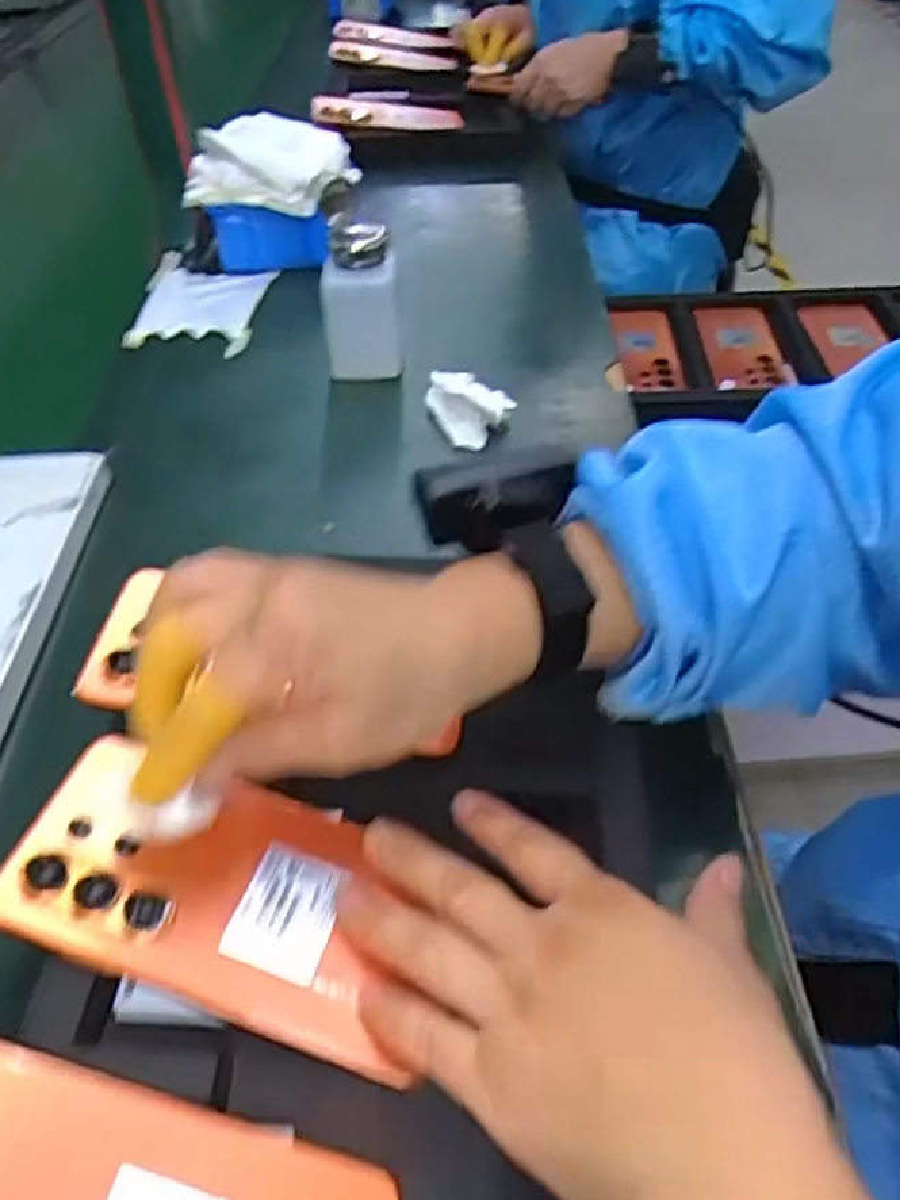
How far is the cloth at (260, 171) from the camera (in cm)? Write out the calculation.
Opposite edges: (190, 159), (360, 174)
Actual size: about 14.7 cm
Size in pixels = sqrt((360 - 190)^2 + (174 - 159)^2) = 171 px
Focal length: about 880 px
Depth = focal length * actual size / size in pixels = 880 * 14.7 / 171 = 75.6 cm
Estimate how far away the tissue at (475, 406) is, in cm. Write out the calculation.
Opposite edges: (428, 381), (507, 425)
Actual size: about 6.2 cm
Size in pixels = sqrt((507 - 428)^2 + (425 - 381)^2) = 90 px
Depth = focal length * actual size / size in pixels = 880 * 6.2 / 90 = 60.6 cm
